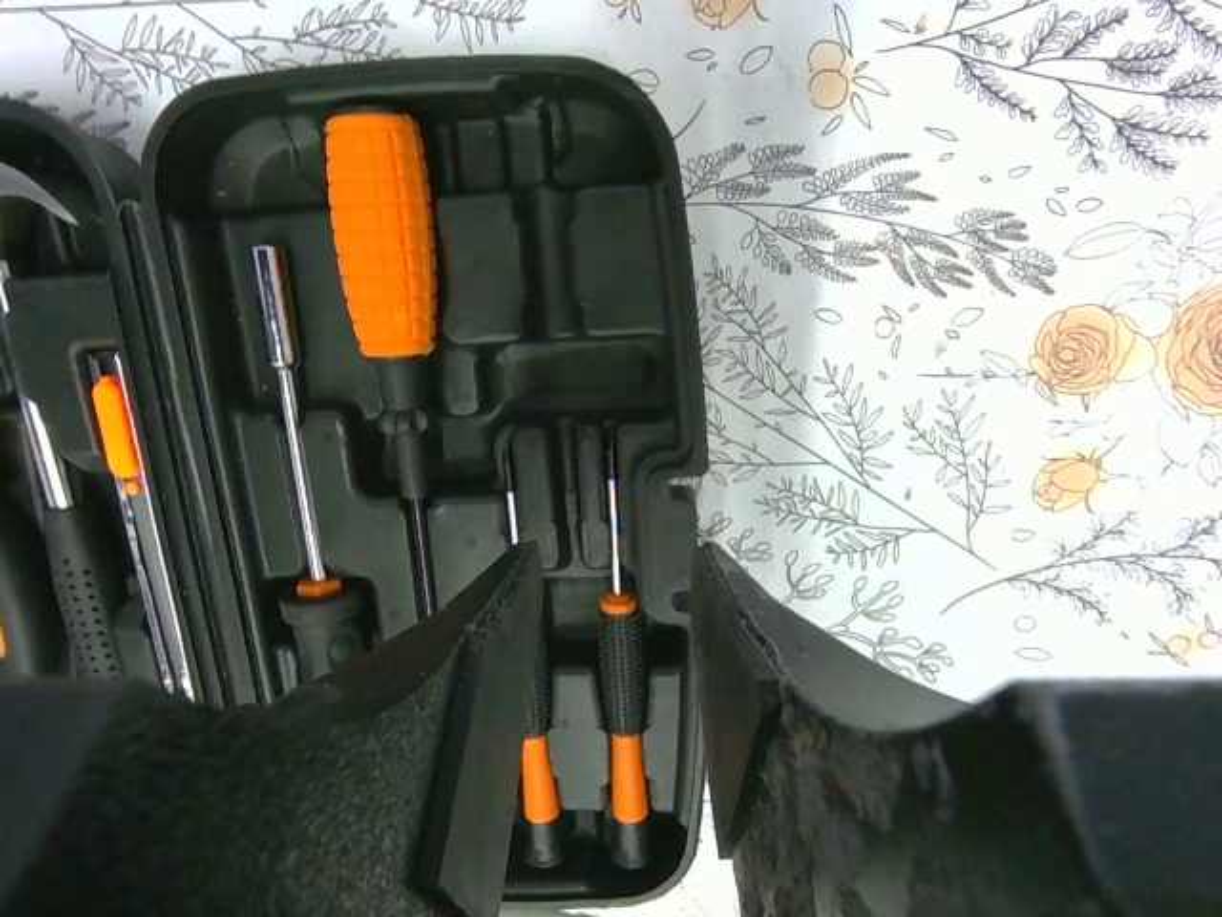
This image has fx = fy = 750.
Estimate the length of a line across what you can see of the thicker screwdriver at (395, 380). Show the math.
Physical size ≈ 13.9 cm
Edges: (371, 111), (416, 606)
Size in the image = √((416 - 371)² + (606 - 111)²) = 497 px
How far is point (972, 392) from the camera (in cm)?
22.1
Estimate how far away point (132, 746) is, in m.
0.032
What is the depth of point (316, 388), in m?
0.221
